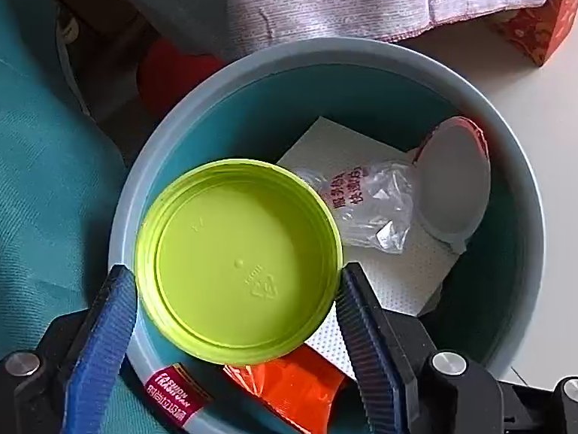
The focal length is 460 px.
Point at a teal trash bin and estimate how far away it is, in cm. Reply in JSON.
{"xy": [386, 91], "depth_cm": 26.3}
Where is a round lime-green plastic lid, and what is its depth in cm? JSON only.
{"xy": [236, 251], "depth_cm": 12.9}
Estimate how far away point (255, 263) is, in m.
0.128
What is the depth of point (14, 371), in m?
0.070
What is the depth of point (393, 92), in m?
0.259
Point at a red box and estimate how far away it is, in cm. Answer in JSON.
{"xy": [537, 30], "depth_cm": 54.6}
